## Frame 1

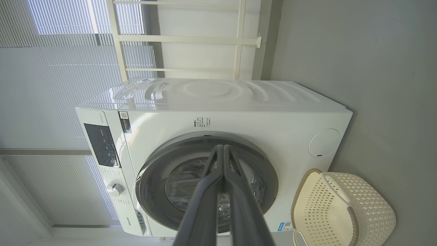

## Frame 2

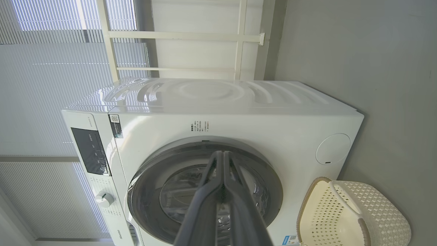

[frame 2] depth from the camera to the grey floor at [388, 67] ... 44.0 cm
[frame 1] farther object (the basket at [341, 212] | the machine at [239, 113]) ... the basket
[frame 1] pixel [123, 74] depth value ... 104.6 cm
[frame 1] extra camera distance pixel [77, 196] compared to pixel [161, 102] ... 105.0 cm
